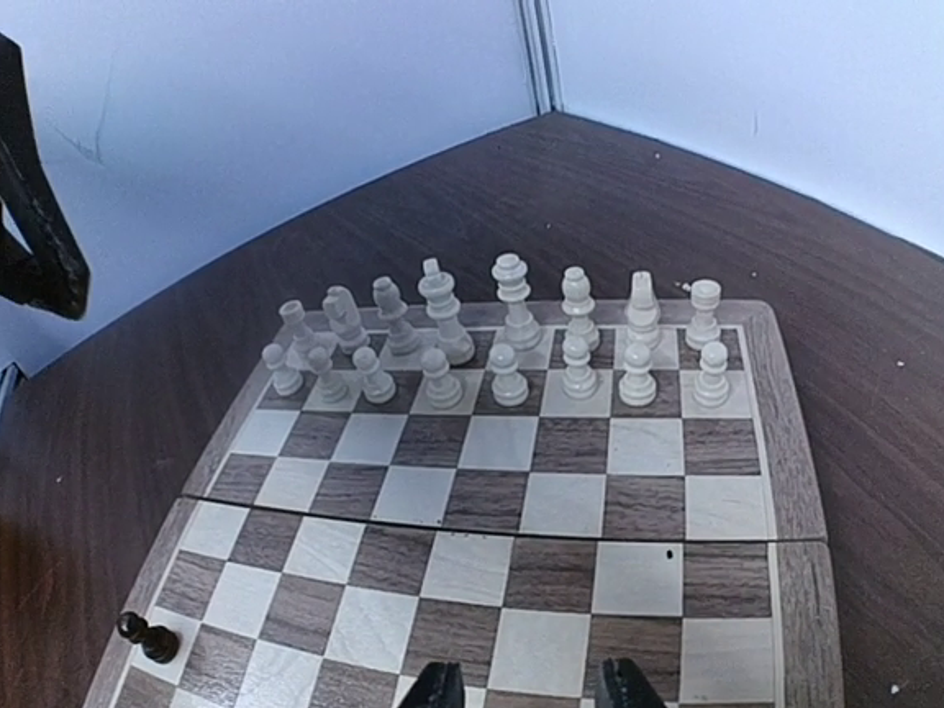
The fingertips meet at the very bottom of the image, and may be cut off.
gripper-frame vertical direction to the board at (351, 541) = down
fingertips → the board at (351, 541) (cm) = 13.5
